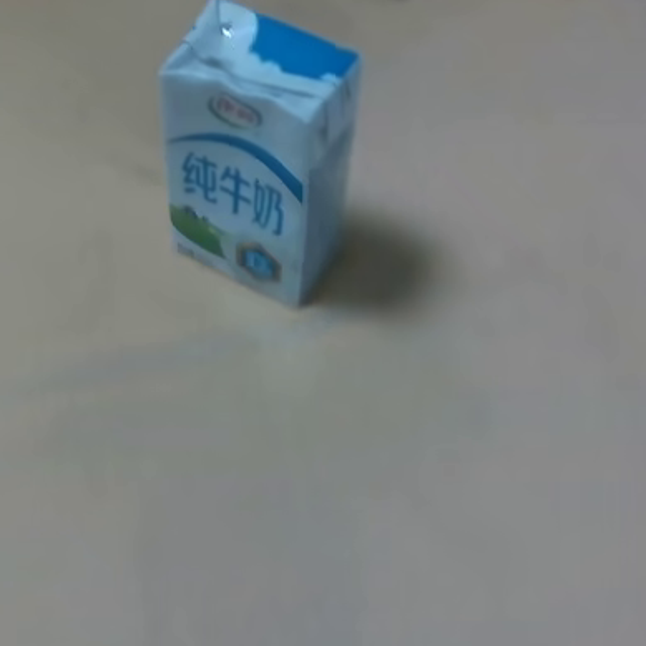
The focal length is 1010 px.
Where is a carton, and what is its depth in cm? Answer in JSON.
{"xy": [256, 92], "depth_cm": 34.3}
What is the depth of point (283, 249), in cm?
39.6
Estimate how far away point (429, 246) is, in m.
0.441
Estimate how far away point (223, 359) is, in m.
0.410
